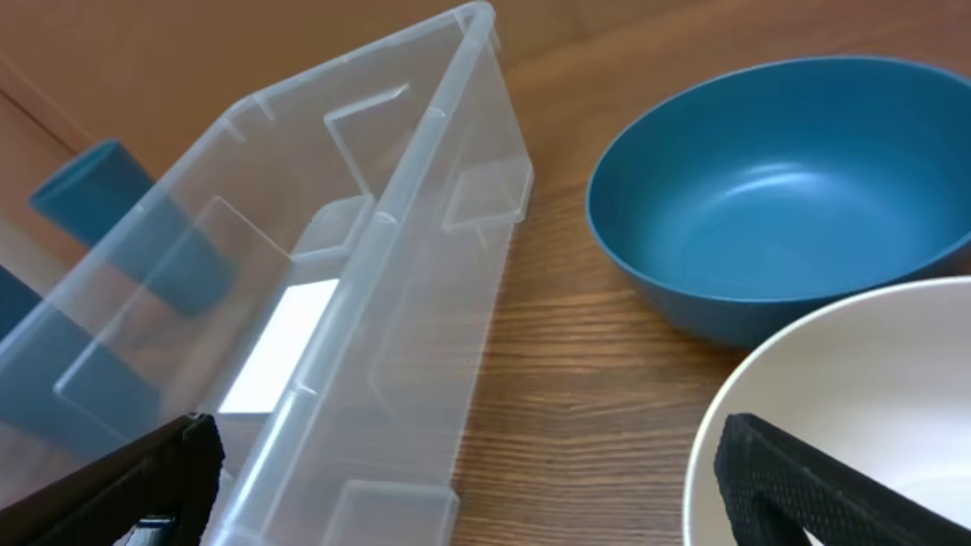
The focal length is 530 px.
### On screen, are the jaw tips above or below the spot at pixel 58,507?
above

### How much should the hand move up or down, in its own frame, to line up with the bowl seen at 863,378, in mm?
down: 44

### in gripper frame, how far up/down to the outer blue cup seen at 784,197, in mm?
down: 22

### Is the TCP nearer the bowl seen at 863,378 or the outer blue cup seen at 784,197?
bowl

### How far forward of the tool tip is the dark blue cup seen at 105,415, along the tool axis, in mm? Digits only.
194

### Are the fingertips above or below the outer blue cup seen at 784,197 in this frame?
below

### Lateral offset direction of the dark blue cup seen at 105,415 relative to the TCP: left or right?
left

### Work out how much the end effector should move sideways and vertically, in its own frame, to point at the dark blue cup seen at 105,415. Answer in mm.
left: 237; down: 169

